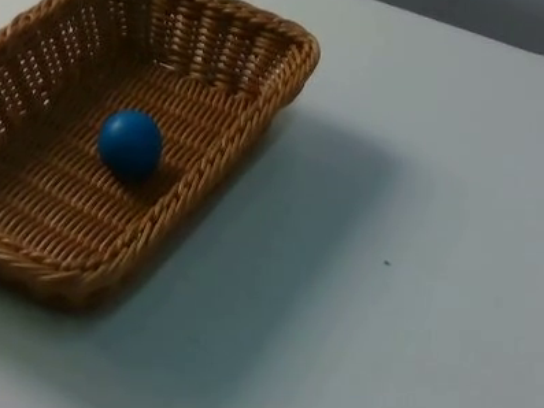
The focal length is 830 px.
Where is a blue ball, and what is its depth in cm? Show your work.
Pixel: (129, 143)
Edges: (106, 120), (155, 168)
Size in pixels = sqrt((155 - 106)^2 + (168 - 120)^2) = 69 px
Physical size ≈ 4.5 cm
Depth = focal length * physical size / size in pixels = 830 * 4.5 / 69 = 54.1 cm
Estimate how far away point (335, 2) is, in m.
0.752
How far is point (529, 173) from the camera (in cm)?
60.7
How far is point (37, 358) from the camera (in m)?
0.481
